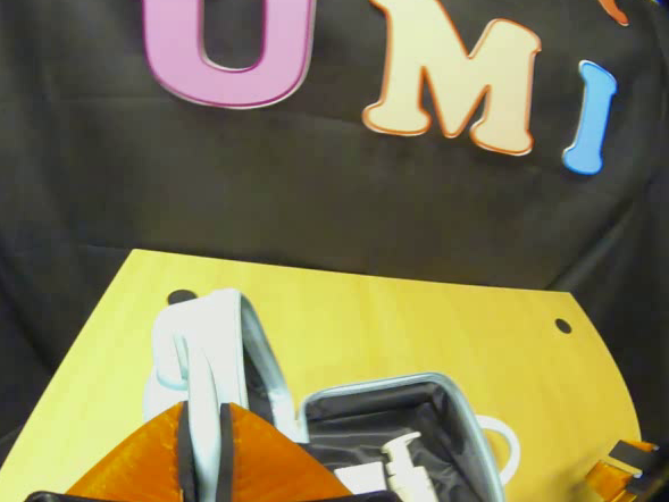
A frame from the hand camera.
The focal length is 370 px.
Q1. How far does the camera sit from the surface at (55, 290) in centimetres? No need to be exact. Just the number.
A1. 63

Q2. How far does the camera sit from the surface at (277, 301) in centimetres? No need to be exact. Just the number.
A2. 62

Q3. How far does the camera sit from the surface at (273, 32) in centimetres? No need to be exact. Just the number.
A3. 43

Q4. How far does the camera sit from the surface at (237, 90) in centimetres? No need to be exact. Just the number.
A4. 49

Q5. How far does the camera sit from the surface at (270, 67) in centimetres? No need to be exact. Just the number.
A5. 47

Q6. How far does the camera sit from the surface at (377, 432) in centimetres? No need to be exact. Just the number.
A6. 41

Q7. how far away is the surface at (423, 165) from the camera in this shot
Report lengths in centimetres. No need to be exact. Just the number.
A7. 61

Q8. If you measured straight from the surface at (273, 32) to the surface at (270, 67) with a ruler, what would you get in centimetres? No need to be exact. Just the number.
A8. 6

